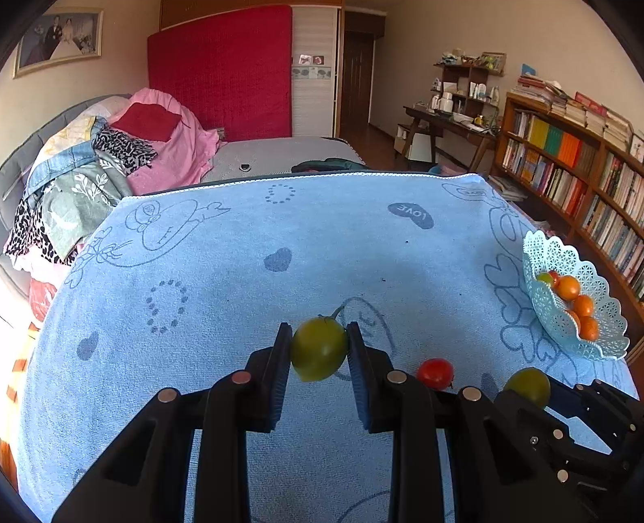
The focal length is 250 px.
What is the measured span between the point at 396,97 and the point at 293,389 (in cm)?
434.2

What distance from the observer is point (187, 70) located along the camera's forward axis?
75.71 inches

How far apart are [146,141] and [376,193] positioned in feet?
4.497

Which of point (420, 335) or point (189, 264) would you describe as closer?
point (420, 335)

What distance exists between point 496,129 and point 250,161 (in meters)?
1.837

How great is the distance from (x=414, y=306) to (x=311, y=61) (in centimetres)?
332.3

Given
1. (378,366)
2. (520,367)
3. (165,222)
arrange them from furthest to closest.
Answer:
(165,222) > (520,367) > (378,366)

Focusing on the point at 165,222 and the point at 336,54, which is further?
the point at 336,54

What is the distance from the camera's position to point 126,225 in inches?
12.05

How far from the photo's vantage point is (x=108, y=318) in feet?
0.605

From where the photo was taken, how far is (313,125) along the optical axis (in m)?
2.883

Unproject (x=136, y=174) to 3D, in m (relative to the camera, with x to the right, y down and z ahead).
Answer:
(-0.760, -0.361, 0.773)

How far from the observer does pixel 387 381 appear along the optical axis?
76mm

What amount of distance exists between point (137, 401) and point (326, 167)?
0.882 metres

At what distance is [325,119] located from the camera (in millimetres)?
2879

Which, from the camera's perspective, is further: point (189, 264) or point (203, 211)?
point (203, 211)

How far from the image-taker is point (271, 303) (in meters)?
0.225

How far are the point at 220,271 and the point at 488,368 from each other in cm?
28.2

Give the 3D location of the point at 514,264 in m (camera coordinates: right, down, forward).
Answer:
(0.275, 0.002, 0.278)

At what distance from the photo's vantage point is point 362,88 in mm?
4288

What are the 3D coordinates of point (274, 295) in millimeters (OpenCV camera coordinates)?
(-45, 32, 231)

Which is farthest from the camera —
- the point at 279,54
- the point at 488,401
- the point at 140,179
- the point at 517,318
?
the point at 279,54

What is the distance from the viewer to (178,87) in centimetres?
203.0
